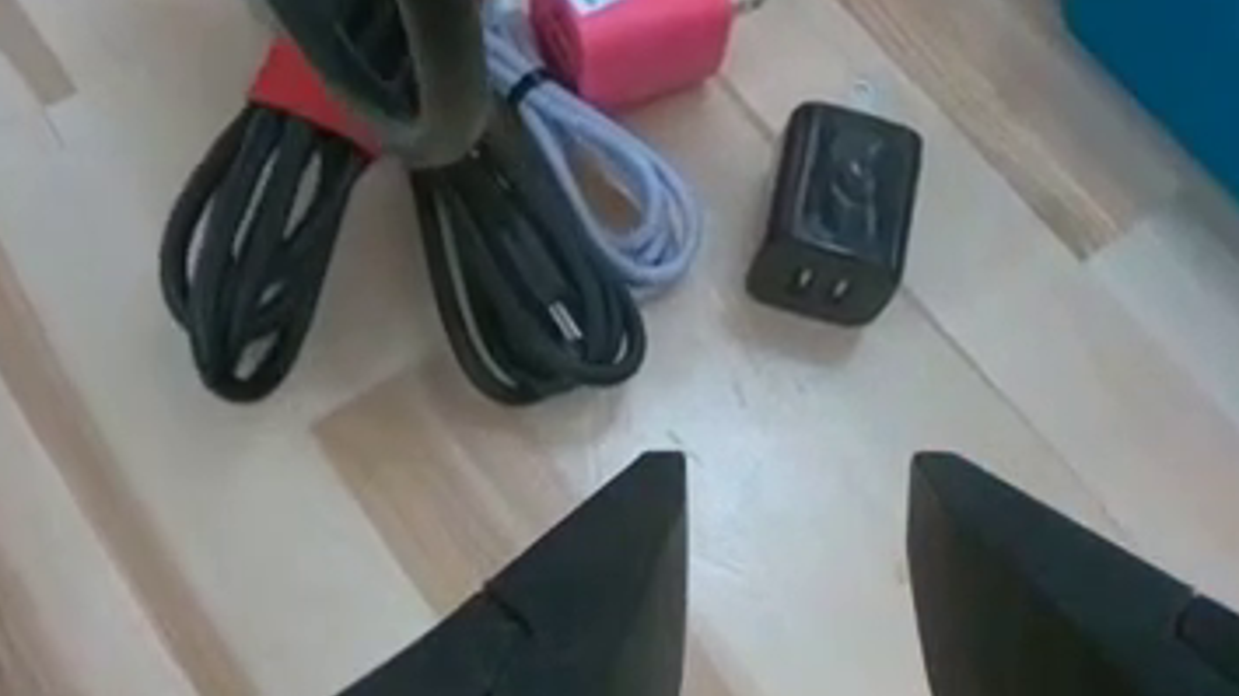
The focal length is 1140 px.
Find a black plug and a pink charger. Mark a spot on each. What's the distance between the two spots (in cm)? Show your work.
Black plug: at (834, 208), depth ~ 24.6 cm
Pink charger: at (631, 12), depth ~ 25.9 cm
Gap across the image ~ 6.4 cm
Depth gap = 25.9 - 24.6 = 1.3 cm
Distance = sqrt(gap across the image**2 + depth gap**2) = sqrt(6.4**2 + 1.3**2) = 6.5 cm
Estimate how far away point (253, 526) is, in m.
0.229
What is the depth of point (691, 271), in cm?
27.1
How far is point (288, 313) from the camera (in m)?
0.235
